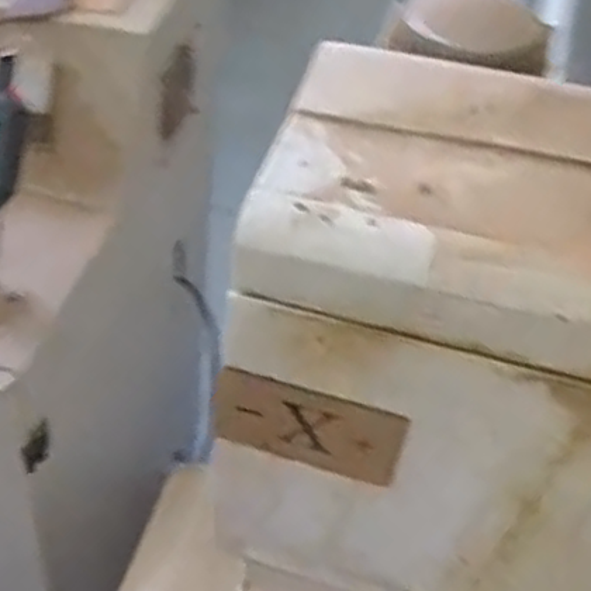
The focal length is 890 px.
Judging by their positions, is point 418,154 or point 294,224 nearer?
point 294,224

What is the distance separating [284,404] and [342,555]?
0.116 m

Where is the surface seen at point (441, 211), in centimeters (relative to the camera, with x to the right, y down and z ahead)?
(5.3, -3.1, 34.4)

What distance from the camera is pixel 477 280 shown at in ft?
1.060

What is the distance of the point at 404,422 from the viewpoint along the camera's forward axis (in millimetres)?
380

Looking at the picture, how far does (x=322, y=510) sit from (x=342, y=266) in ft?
0.509

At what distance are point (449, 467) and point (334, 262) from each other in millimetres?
115

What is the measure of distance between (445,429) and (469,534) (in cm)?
6.9

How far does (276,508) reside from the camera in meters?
0.447

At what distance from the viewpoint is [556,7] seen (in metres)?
1.718

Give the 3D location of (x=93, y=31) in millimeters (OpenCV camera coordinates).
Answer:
(-191, -248, 830)

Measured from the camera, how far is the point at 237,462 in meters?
0.429

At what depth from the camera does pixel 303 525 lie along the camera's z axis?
0.449 metres

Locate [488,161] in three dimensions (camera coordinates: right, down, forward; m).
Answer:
(0.075, -0.053, 0.372)

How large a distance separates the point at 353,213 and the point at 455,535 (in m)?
0.172

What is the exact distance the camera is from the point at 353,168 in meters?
0.358

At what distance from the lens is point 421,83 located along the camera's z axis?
15.47 inches

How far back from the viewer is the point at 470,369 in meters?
0.347

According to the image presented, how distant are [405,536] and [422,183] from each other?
0.175 m
